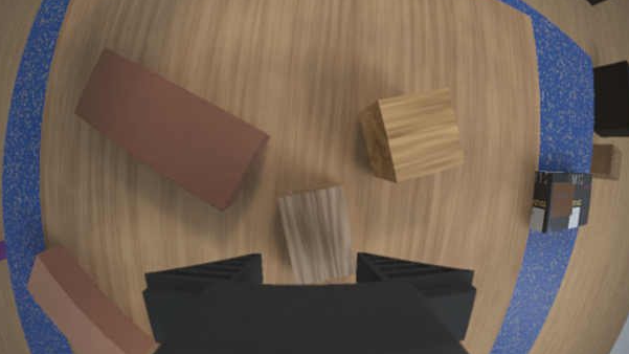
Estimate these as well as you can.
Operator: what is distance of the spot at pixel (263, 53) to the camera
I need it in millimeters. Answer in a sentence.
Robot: From where the picture was taken, the spot at pixel (263, 53) is about 159mm away.
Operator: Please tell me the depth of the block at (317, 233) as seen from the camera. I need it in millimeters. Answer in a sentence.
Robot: Looking through the camera, the block at (317, 233) is about 148mm away.
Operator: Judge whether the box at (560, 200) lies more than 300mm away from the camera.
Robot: no
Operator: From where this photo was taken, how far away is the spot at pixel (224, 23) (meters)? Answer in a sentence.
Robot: The spot at pixel (224, 23) sits 0.155m from the camera.
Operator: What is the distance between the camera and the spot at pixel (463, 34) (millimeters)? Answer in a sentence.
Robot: The distance from the camera to the spot at pixel (463, 34) is 167mm.
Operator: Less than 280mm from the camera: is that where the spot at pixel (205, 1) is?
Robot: yes
